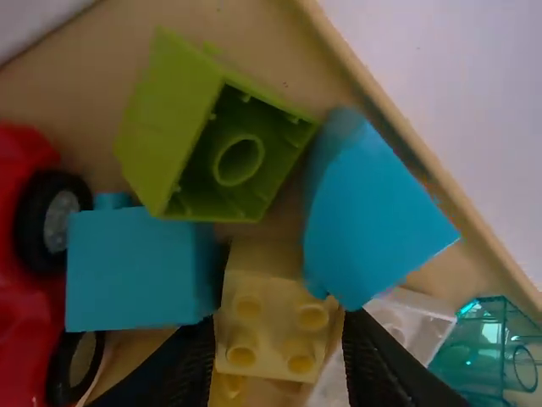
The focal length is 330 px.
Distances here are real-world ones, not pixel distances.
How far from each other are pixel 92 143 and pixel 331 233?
73mm

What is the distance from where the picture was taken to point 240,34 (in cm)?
8.4

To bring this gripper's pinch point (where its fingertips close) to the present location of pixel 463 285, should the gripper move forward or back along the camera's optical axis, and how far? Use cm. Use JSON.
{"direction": "forward", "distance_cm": 1.8}

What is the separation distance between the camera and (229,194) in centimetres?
8.5

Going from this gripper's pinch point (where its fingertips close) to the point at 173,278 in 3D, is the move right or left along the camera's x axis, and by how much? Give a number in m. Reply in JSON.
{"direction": "left", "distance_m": 0.025}

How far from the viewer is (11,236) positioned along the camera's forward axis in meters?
0.076

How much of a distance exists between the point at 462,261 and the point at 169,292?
0.304ft

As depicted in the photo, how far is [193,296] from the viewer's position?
7.8 centimetres

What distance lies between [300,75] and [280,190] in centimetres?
3.2

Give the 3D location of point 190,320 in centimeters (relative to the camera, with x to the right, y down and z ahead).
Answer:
(-2.0, 2.7, 7.7)

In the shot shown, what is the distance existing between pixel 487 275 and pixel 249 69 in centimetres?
10.2

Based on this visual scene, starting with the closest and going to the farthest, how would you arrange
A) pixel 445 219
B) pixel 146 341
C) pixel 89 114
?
pixel 445 219 < pixel 89 114 < pixel 146 341

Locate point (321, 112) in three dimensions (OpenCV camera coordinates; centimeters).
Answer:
(1.2, -2.6, 9.1)

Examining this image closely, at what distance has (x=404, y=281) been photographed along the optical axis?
0.113 m

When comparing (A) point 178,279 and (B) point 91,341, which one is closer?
(A) point 178,279

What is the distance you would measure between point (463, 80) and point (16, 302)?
0.131 meters

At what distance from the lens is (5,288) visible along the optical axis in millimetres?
80

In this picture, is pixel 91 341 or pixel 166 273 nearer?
pixel 166 273

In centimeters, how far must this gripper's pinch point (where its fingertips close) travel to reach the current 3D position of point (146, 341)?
5.4

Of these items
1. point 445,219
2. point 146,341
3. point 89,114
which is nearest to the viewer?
point 445,219

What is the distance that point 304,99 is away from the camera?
3.52 inches

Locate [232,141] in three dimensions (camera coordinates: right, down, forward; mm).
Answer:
(-10, -14, 72)

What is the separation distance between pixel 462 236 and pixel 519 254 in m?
0.022

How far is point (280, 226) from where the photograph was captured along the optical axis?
0.338 feet

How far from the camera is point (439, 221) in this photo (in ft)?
0.220

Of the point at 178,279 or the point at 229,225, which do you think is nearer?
the point at 178,279

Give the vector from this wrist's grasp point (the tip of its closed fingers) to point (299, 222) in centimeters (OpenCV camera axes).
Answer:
(0.6, -3.0, 0.8)
